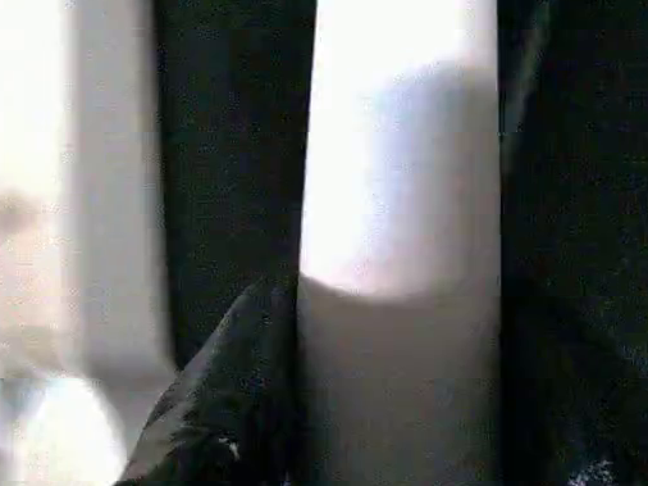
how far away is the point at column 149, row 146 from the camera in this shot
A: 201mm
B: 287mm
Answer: A: 201mm
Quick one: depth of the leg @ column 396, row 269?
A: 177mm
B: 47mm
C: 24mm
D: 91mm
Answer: D: 91mm
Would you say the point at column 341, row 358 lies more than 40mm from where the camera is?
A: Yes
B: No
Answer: A: Yes
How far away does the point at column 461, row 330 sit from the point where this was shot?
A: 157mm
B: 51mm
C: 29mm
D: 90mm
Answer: D: 90mm
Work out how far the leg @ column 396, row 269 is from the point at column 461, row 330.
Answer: 16mm
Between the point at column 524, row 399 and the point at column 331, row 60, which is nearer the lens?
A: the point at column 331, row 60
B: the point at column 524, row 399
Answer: B: the point at column 524, row 399
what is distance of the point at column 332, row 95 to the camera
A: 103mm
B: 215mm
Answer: A: 103mm
